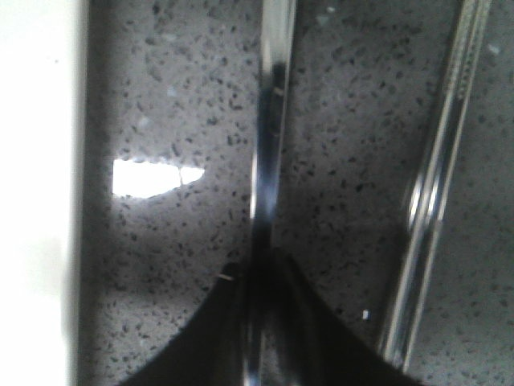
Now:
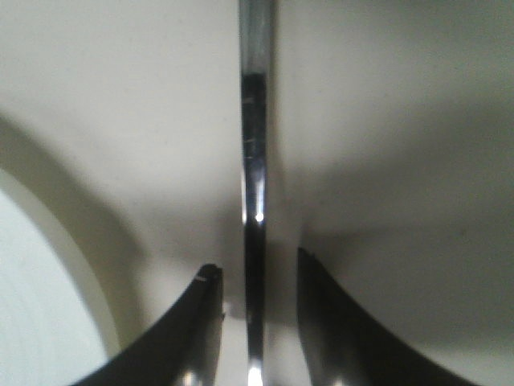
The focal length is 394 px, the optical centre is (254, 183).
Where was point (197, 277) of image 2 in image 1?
on the gripper
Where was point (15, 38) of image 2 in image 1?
out of view
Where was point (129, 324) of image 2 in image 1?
out of view
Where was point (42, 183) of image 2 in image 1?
out of view
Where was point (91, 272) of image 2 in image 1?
out of view
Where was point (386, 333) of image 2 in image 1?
on the gripper
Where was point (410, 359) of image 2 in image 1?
on the gripper
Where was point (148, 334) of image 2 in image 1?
on the gripper
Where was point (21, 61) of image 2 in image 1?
out of view
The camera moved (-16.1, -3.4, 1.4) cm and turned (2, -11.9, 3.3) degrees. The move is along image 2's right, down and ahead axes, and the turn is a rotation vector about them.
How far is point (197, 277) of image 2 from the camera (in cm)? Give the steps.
Match in image 1: it moves with the camera, so can't triangulate
Depth by eye ≈ 10.2 cm
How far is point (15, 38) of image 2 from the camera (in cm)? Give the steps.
Match in image 1: out of view, so can't triangulate
Depth by eye ≈ 12.2 cm
